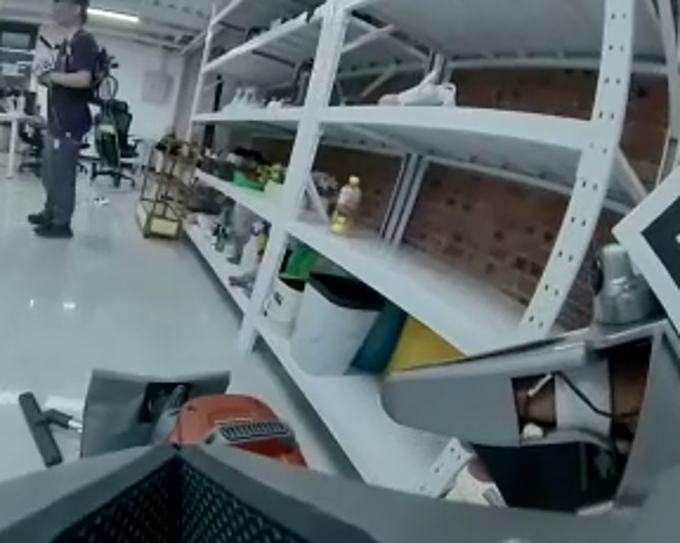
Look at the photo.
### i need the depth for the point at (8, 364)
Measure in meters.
0.752 m

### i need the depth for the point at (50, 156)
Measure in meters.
1.633 m

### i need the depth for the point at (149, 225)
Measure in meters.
2.410 m

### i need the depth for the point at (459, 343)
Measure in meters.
0.764 m

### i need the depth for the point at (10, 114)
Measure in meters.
2.502 m

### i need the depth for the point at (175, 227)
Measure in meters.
2.562 m

